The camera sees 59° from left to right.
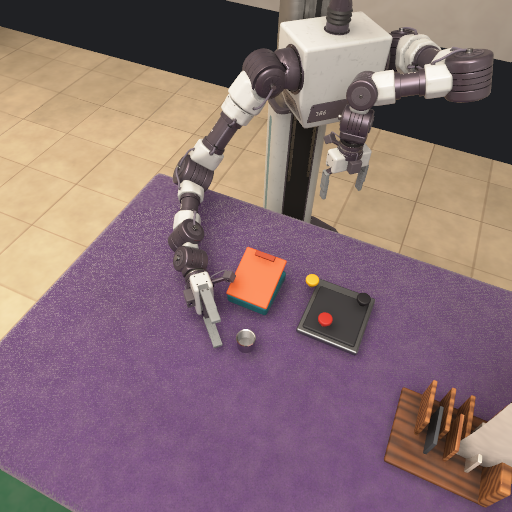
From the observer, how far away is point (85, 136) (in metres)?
2.86

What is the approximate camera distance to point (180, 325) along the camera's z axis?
114.7cm

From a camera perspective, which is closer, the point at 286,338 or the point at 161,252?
the point at 286,338

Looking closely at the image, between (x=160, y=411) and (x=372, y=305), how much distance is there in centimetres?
58.9

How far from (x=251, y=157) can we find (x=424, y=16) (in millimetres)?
2151

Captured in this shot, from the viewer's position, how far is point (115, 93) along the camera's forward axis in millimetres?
3192

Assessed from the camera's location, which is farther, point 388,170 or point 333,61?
point 388,170

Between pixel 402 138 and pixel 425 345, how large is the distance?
2132 mm

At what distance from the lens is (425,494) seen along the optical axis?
91.1 centimetres

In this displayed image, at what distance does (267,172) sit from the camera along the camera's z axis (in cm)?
172.4

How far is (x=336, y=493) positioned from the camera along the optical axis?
90.8 cm

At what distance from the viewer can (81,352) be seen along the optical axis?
1091mm

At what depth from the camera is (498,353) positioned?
1.12 metres

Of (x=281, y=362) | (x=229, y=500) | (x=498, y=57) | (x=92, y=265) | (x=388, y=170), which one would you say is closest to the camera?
(x=229, y=500)

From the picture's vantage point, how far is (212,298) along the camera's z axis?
3.433 feet

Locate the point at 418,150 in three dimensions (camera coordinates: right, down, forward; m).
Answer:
(1.033, -0.671, 2.863)

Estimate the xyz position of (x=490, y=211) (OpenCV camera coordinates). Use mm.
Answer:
(1313, -249, 2521)

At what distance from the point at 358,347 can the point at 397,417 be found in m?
0.18

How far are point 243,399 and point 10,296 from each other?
1.52 m

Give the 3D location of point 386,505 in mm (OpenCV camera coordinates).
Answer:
(260, 497, 896)

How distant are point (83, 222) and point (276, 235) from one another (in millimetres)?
1419

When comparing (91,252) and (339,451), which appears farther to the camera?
(91,252)

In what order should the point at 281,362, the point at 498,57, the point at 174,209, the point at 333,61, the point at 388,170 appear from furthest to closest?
1. the point at 498,57
2. the point at 388,170
3. the point at 174,209
4. the point at 333,61
5. the point at 281,362
